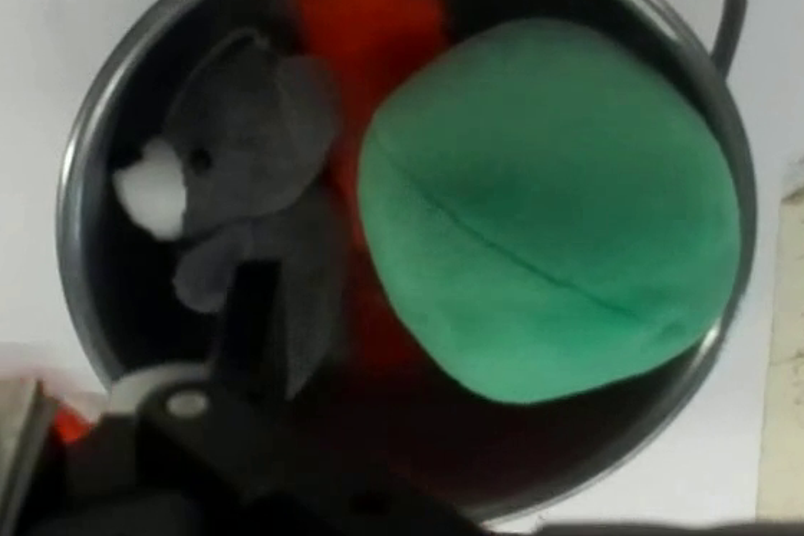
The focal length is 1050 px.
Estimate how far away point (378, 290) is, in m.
0.220
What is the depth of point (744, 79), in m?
0.227
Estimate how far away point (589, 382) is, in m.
0.167
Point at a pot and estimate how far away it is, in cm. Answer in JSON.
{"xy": [498, 456], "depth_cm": 20.9}
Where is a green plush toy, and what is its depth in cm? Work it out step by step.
Position in the image: (543, 183)
Endpoints: (464, 42), (630, 375)
Size in the image = √((630 − 464)² + (375 − 42)²) = 372 px
Real size ≈ 6.1 cm
Depth = focal length × real size / size in the image = 1050 × 6.1 / 372 = 17.2 cm
